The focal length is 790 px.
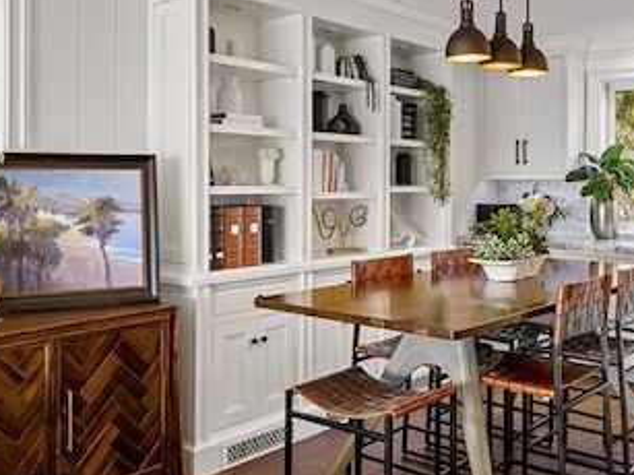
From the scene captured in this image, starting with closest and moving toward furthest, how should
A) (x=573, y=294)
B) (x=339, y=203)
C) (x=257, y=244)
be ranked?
(x=573, y=294) → (x=257, y=244) → (x=339, y=203)

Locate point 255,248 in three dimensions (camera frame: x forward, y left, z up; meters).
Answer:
(4.03, 0.31, -0.06)

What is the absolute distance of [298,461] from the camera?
3901 mm

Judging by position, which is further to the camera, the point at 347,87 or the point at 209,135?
the point at 347,87

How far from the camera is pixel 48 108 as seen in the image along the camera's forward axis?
3.46 metres

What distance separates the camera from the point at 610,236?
5.66 meters

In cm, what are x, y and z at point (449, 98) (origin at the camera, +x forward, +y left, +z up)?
(524, -90, 94)

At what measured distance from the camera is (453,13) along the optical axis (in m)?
4.99

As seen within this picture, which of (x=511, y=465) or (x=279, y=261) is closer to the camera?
(x=511, y=465)

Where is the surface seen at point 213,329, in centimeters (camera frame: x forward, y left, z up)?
(375, 48, -43)

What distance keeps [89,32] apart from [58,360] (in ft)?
4.96

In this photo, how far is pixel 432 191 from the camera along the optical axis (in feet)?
16.9

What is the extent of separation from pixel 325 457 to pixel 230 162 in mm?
1648

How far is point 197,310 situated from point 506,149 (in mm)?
3306

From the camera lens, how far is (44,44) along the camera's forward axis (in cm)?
344

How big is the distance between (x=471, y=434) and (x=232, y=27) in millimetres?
2613

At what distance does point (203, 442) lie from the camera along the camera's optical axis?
3.70 meters

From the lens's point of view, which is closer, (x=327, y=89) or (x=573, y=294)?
(x=573, y=294)

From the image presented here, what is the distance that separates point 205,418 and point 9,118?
1578mm

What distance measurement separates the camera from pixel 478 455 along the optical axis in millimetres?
2680

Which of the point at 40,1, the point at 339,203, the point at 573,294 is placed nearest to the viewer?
the point at 573,294

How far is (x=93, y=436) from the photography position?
10.2 ft

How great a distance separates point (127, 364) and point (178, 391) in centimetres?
29
